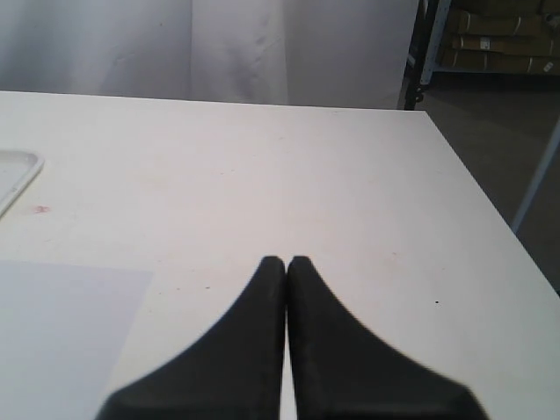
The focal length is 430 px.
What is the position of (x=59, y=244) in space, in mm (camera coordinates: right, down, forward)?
(-192, 30, 382)

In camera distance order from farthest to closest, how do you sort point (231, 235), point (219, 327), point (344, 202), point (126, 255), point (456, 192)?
point (456, 192)
point (344, 202)
point (231, 235)
point (126, 255)
point (219, 327)

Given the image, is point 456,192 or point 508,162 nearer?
point 456,192

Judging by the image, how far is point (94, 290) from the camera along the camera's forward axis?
344 mm

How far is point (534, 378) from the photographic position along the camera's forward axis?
313 mm

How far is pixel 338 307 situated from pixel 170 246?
324 millimetres

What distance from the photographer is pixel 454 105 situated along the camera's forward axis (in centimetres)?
296.4

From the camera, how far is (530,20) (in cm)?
304.0

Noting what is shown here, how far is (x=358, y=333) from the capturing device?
0.257ft

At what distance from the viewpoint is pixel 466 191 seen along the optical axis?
1.680 feet

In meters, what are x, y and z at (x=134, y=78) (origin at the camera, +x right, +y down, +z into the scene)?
(-0.260, -0.236, 0.773)

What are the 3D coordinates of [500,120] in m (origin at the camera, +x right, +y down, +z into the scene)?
(1.428, -0.579, 2.808)

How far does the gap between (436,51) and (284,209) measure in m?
3.25

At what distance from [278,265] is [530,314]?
334mm

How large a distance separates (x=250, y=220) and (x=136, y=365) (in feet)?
0.58

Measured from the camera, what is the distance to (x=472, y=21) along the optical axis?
302.7 cm

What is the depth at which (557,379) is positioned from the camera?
1.030ft

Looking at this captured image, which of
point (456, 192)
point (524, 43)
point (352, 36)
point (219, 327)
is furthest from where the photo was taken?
point (524, 43)

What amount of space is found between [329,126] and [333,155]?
3.39 inches

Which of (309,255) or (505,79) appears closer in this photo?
(309,255)

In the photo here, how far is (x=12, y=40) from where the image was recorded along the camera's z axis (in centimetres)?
71.8

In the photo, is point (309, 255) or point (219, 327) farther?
point (309, 255)

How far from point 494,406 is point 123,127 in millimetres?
506
